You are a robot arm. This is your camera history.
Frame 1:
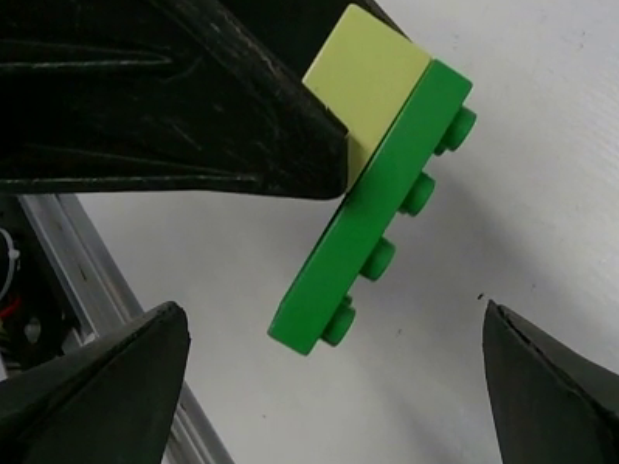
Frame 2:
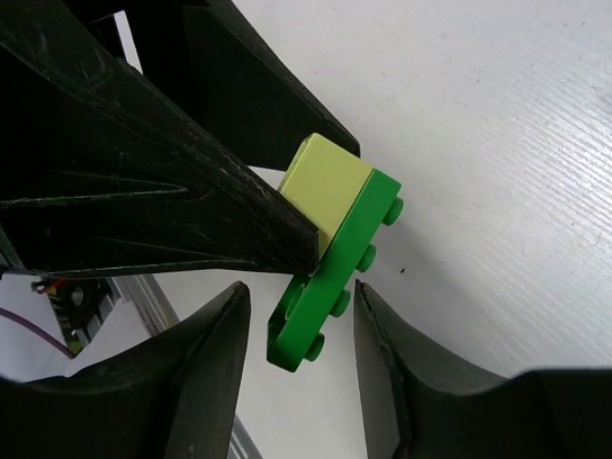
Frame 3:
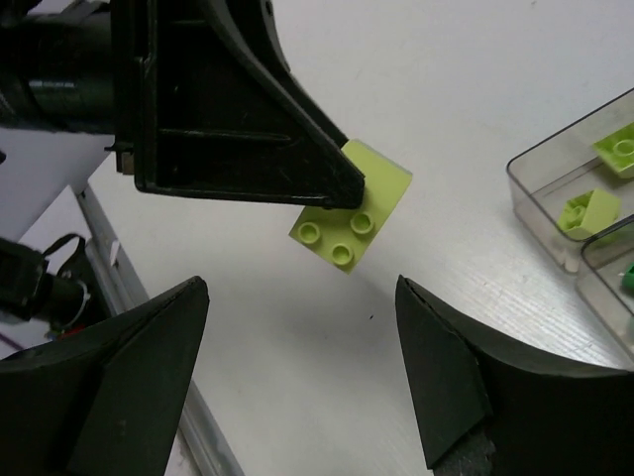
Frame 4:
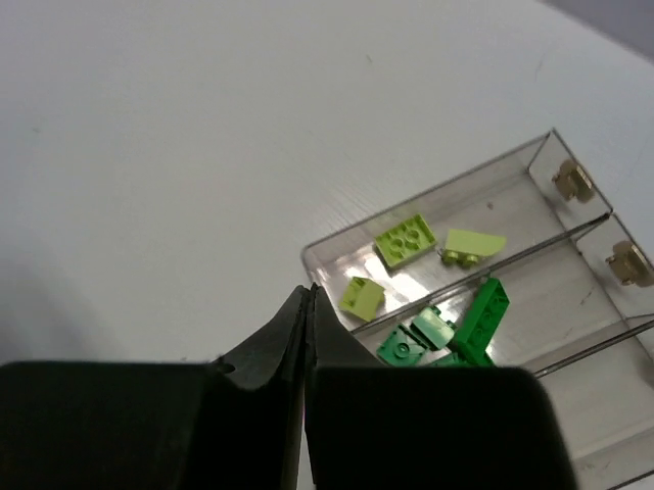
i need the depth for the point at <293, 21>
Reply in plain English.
Maybe 46.3 centimetres.
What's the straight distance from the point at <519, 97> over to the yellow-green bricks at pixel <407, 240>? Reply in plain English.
roughly 19.3 centimetres
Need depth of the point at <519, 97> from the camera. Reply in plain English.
39.5 centimetres from the camera.
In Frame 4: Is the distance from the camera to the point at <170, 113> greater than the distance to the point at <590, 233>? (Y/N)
Y
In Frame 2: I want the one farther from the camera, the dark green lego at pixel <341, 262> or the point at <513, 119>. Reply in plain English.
Farther: the point at <513, 119>
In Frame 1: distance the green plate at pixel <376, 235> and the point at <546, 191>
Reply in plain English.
Close to 17.7 centimetres.
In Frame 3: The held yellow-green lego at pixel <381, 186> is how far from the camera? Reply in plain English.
Estimated at 15.7 centimetres.
